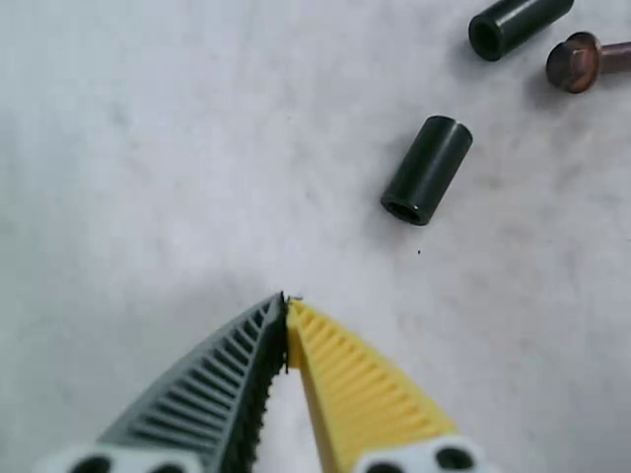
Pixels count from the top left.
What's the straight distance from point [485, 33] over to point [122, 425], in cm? Close to 16.7 cm.
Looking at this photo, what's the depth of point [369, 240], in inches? Roughly 6.1 in.
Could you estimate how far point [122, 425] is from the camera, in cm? 8.3 cm from the camera.
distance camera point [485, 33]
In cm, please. 16.3 cm.
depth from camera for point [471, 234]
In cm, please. Looks like 15.5 cm.
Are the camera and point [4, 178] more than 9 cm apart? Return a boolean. True
